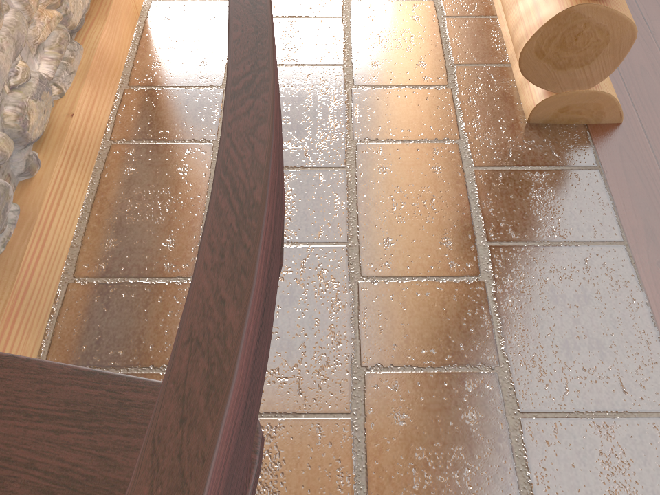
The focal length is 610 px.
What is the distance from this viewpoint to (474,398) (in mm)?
1527

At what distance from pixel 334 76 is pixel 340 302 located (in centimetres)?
95

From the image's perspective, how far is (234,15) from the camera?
25cm

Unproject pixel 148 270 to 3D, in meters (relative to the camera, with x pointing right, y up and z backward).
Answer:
(-0.52, -0.07, -1.75)

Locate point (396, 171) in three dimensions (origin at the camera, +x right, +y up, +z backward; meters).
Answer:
(0.21, 0.25, -1.97)

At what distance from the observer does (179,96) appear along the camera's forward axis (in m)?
2.18

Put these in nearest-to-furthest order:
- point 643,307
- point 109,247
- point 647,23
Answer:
point 643,307 → point 109,247 → point 647,23

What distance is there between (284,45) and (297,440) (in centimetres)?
152

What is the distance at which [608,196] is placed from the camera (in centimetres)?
190

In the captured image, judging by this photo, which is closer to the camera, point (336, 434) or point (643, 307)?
point (336, 434)

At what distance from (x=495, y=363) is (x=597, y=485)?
0.36m

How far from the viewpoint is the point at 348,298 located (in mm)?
1695

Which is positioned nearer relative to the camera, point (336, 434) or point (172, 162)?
point (336, 434)

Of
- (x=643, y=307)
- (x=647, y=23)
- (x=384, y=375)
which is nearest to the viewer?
(x=384, y=375)

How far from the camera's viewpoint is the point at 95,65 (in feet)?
6.53

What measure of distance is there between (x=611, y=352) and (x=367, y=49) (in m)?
1.39

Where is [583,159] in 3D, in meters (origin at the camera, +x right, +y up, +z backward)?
(0.83, 0.29, -2.00)

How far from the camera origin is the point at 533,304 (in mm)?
1681

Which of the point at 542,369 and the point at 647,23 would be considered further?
the point at 647,23

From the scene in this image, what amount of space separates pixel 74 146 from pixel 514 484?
152 centimetres

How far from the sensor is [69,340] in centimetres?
162

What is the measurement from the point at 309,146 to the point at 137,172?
0.56m

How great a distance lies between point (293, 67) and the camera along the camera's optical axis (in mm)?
2267
